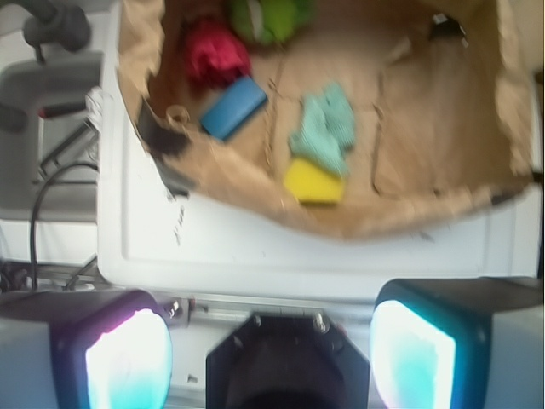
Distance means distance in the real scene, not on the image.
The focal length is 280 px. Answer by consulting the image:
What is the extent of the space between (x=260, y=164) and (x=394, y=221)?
0.461ft

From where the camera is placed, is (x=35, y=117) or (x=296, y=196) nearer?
(x=296, y=196)

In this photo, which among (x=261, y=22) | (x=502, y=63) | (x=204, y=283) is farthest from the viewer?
(x=204, y=283)

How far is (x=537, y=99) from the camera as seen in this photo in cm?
24.5

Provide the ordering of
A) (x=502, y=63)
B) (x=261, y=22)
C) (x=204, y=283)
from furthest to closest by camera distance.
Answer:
1. (x=204, y=283)
2. (x=261, y=22)
3. (x=502, y=63)

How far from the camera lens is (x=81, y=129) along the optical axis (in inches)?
10.92

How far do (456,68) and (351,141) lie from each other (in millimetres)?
119

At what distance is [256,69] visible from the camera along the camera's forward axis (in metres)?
0.27

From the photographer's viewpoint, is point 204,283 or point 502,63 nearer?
point 502,63

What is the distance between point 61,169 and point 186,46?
178 millimetres

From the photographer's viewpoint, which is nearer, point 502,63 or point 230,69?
point 502,63

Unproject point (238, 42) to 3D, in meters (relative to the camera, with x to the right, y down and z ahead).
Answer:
(-0.017, -0.142, 0.236)

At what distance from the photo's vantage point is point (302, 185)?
23.5cm

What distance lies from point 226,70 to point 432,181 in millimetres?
211

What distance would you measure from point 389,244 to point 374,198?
0.04 m

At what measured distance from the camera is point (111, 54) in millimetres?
275

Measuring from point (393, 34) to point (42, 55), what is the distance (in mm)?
368

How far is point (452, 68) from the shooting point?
0.24 meters

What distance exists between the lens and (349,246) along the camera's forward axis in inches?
10.25

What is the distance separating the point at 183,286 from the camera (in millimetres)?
267

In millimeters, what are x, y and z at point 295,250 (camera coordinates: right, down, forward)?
(34, 40, 263)

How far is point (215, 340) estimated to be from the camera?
10.38 inches

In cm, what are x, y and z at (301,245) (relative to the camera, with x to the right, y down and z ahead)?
(3.9, 3.5, 26.3)
